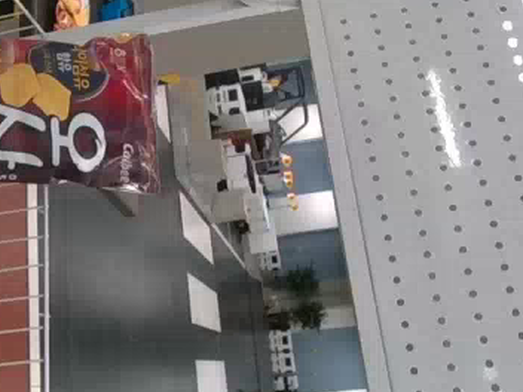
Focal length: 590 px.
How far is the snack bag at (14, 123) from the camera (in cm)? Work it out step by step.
Actual size ≈ 12.2 cm
Endpoints: (14, 39), (14, 180)
Size in the image = 180 - 39 = 141 px
Distance = focal length · actual size / size in the image = 590 · 12.2 / 141 = 51.0 cm
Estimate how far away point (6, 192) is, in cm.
55.7
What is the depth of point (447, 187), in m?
0.445
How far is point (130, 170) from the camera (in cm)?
51.1
